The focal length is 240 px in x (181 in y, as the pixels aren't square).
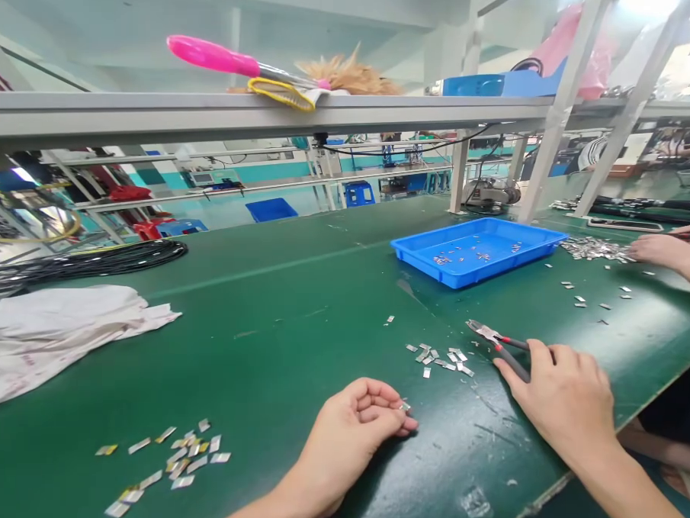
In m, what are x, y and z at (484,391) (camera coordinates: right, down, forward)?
(0.167, 0.211, 0.254)

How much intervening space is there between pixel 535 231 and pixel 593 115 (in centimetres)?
47.2

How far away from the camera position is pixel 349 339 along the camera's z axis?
1.238 feet

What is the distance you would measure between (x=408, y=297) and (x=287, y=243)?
0.525 m

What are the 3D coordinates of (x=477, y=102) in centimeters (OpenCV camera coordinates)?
(27.7, -43.5, 45.9)

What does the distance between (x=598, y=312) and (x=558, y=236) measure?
0.273 meters

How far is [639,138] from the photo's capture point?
114.3 centimetres

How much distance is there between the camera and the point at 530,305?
367 millimetres

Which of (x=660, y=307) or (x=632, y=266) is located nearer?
(x=660, y=307)

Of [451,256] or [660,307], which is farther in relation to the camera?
[451,256]

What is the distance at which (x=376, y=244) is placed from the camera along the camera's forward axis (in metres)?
0.722

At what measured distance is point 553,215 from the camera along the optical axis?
77.9 centimetres

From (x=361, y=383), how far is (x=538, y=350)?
21.4cm

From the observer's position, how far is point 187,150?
2.684 meters

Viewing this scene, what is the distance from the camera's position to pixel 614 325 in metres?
0.297

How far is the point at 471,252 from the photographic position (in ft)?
1.921

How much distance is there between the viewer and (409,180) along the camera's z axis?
4250 mm

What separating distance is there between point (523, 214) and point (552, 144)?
0.247 m

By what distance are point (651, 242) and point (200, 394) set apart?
33.38 inches

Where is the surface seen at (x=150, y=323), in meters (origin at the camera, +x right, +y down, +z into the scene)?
(-0.353, 0.159, 0.501)
